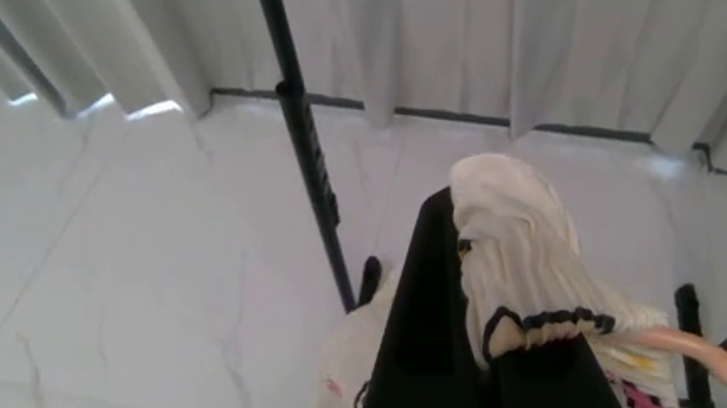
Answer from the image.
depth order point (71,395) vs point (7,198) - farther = point (7,198)
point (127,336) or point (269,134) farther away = point (269,134)
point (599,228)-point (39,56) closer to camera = point (599,228)
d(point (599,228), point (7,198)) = 1.52m
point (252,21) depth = 1.45m
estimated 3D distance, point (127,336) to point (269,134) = 0.63m
